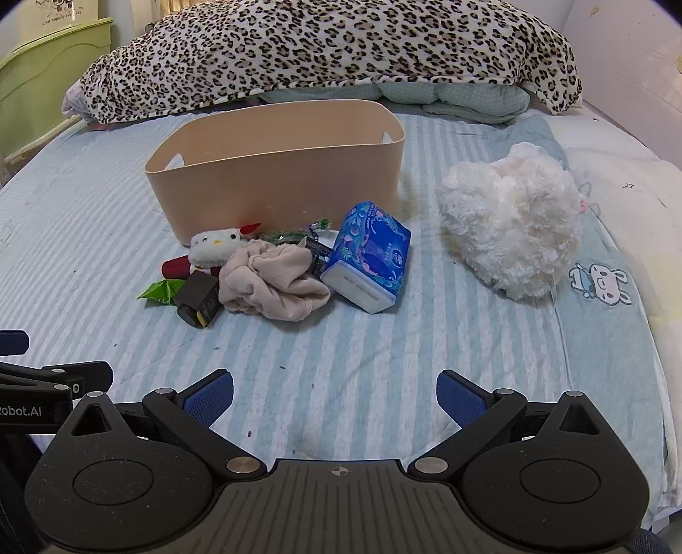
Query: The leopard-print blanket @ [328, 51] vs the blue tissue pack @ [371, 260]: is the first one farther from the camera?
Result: Yes.
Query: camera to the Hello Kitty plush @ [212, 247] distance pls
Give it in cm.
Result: About 29.5 cm.
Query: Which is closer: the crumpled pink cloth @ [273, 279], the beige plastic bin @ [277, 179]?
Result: The crumpled pink cloth.
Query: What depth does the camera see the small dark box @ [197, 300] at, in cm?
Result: About 26.8 cm.
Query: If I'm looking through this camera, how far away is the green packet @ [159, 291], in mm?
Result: About 289 mm.
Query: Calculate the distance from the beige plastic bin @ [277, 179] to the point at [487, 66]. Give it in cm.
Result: About 58.5 cm.
